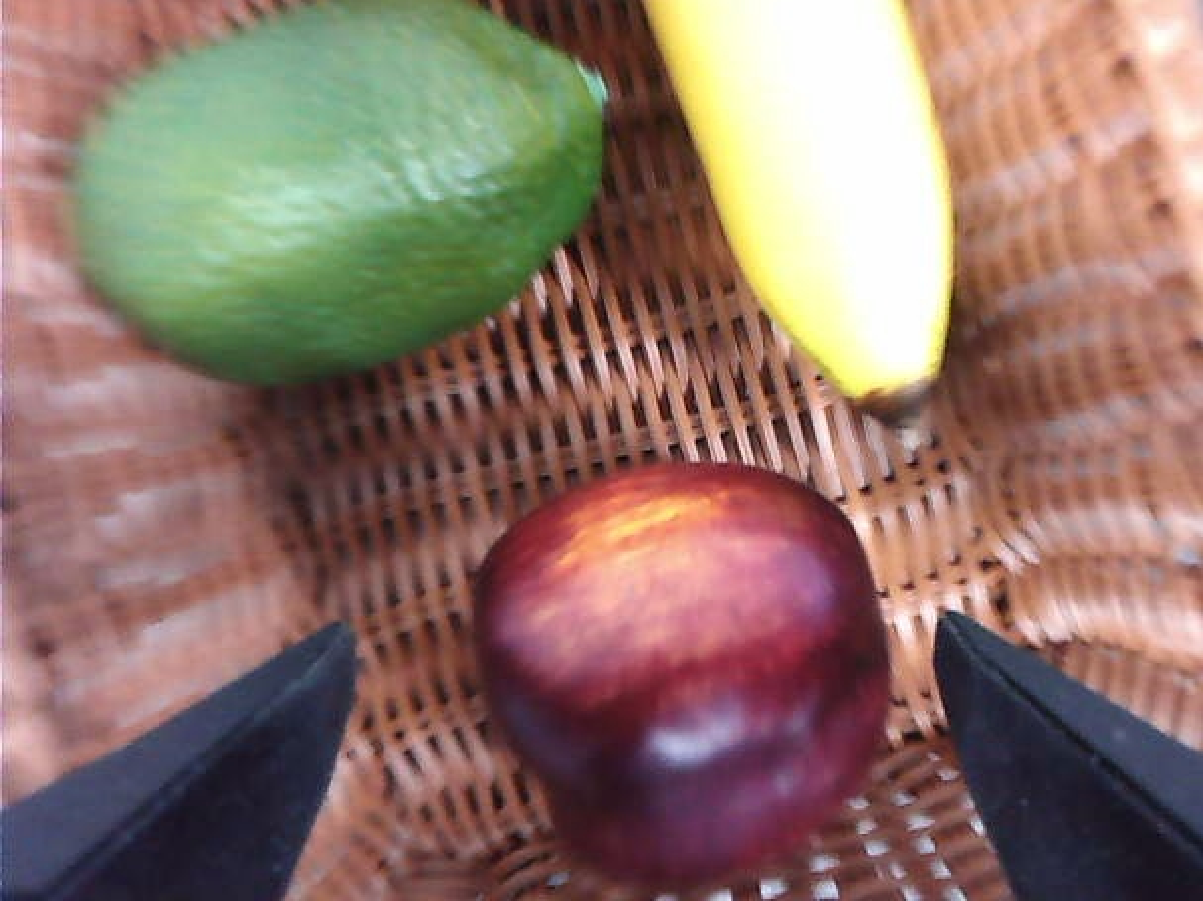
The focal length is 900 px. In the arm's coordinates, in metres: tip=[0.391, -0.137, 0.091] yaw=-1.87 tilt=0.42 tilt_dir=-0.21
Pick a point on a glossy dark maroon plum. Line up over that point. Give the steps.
Glossy dark maroon plum: pixel (684, 670)
Spot straight below the gripper: (657, 641)
Error right in the picture ≈ 0.003 m
Error up in the picture ≈ -0.004 m
Picture right, in the arm's axes = (cos(yaw), sin(yaw)) = (cos(-1.87), sin(-1.87)) = (-0.295, -0.956)
Picture up, in the arm's axes = (-sin(yaw), cos(yaw)) = (0.956, -0.295)
Move = error right * picture right + error up * picture up = 0.003 * (-0.295, -0.956) + (-0.004) * (0.956, -0.295) = (-0.005, -0.002) m
New position = tip + move = (0.391, -0.137) + (-0.005, -0.002) = (0.386, -0.139) m
Length of the move = sqrt((-0.005)^2 + (-0.002)^2) = 0.005 m
Lined up before moving (within 0.02 m)? 0.005 < 0.02, so yes
